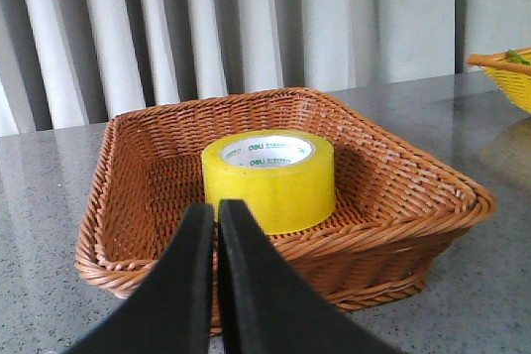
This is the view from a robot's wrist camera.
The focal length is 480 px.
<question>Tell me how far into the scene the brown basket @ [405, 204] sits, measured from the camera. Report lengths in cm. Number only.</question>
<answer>34.7</answer>
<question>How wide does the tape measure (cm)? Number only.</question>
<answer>10.4</answer>
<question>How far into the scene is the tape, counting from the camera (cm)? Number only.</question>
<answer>36.4</answer>
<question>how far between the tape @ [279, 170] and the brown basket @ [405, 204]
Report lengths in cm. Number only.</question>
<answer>9.2</answer>
